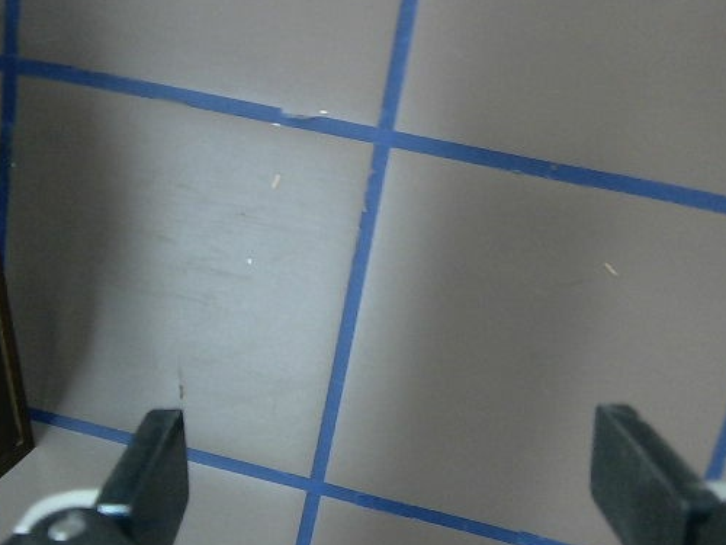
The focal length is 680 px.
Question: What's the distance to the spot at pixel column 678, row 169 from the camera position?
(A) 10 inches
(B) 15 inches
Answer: B

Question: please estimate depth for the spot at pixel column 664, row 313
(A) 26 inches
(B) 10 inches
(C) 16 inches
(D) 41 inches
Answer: C

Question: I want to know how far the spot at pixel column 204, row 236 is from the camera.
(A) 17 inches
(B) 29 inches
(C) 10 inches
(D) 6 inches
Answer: A

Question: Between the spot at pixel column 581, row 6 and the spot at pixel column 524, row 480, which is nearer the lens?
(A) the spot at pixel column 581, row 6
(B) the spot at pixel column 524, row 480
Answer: A

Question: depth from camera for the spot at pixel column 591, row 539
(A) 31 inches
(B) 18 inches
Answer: B

